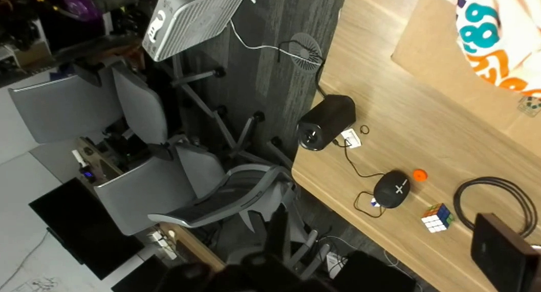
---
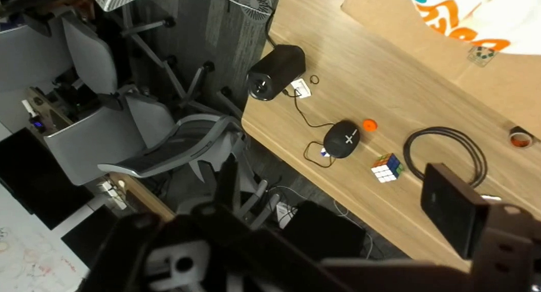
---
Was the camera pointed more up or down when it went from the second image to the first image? up
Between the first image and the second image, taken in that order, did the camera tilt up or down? down
